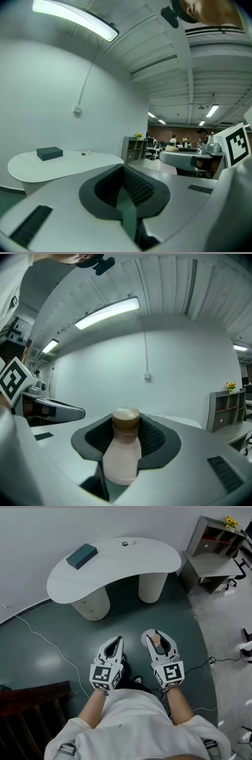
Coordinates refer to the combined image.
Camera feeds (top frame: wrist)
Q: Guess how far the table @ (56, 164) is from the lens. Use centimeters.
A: approx. 45.3 cm
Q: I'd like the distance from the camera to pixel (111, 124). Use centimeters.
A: approx. 137.3 cm
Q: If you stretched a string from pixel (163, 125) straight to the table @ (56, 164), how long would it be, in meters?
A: approx. 5.407 m
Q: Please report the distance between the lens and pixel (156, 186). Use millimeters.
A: approx. 52 mm
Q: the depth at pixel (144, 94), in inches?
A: approx. 89.4 in
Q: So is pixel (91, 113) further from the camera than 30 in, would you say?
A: yep
